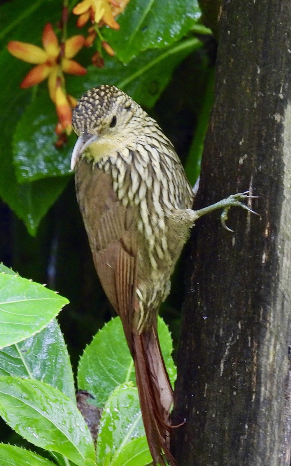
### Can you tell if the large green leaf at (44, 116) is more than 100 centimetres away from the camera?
no

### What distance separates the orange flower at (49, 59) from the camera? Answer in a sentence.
The depth of the orange flower at (49, 59) is 50.2 centimetres.

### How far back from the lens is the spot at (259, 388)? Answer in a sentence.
The camera sees the spot at (259, 388) at a depth of 41.8 centimetres.

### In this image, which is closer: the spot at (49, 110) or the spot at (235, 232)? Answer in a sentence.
In the depth comparison of the spot at (49, 110) and the spot at (235, 232), the closer one is the spot at (235, 232).

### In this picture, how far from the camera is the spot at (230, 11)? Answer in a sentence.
The photo places the spot at (230, 11) at a depth of 43.2 centimetres.

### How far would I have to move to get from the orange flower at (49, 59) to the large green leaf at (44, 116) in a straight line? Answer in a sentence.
The orange flower at (49, 59) and the large green leaf at (44, 116) are 6.3 centimetres apart.

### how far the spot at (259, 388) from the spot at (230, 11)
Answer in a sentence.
The straight-line distance between the spot at (259, 388) and the spot at (230, 11) is 17.6 centimetres.

